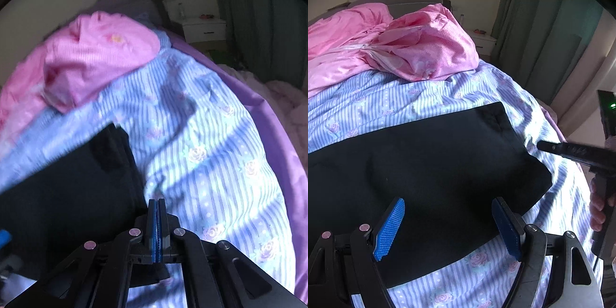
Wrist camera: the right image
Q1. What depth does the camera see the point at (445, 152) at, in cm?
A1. 20.0 centimetres

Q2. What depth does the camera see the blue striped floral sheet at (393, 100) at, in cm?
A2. 22.4 centimetres

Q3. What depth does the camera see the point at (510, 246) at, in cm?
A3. 7.2 centimetres

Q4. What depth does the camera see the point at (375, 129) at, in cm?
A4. 19.2 centimetres

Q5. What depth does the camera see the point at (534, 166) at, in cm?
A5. 22.0 centimetres

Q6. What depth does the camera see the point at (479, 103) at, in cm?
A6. 27.3 centimetres

